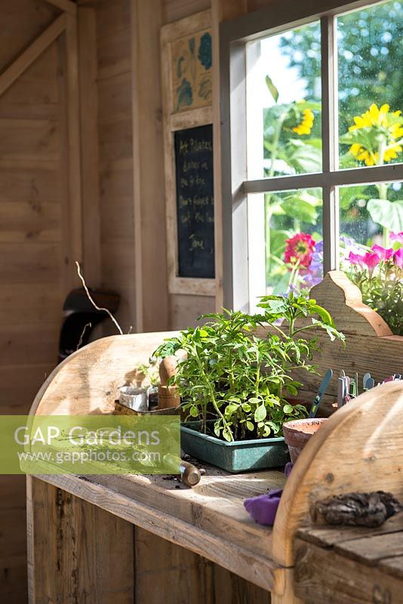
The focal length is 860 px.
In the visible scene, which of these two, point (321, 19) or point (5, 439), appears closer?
point (321, 19)

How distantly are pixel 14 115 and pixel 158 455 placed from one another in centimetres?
220

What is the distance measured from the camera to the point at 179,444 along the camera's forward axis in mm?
2008

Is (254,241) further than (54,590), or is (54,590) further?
(254,241)

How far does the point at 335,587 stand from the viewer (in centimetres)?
133

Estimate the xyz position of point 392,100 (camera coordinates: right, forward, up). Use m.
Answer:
(0.51, 2.31, 0.54)

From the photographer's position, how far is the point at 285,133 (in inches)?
106

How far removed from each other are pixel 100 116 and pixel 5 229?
2.09 ft

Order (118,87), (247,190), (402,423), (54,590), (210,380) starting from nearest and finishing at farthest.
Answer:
(402,423) → (210,380) → (54,590) → (247,190) → (118,87)

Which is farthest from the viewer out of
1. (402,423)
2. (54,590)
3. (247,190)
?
(247,190)

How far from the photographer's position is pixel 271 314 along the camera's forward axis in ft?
6.43

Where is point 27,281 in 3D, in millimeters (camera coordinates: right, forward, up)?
(-764, 3787, 88)

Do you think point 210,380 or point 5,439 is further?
point 5,439

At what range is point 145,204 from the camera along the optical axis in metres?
3.26

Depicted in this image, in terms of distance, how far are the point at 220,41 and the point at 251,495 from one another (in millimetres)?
1674

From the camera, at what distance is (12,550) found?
367 centimetres

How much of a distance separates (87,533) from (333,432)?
3.77ft

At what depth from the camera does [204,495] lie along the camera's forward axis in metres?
1.69

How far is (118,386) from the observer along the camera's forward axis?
2.37m

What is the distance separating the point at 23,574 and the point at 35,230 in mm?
1473

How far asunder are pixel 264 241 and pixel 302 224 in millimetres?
210

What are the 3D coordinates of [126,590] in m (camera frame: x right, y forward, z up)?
(-0.21, 2.45, -0.82)

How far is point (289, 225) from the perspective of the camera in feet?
8.84
